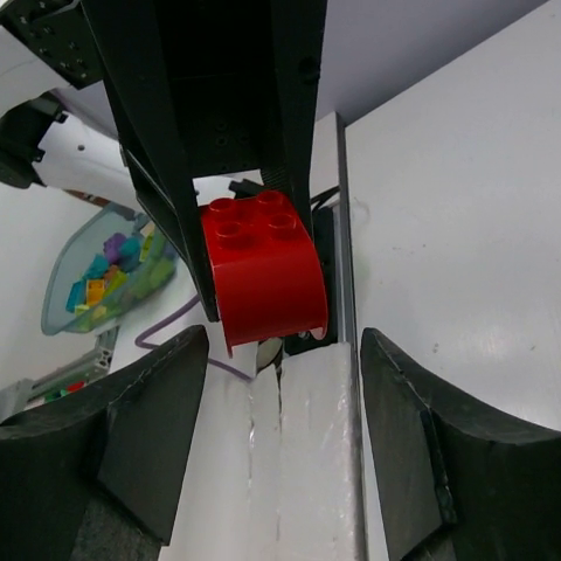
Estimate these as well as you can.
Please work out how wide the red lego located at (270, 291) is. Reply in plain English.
A gripper closing on the red lego located at (270, 291) needs an opening of about 3.2 centimeters.
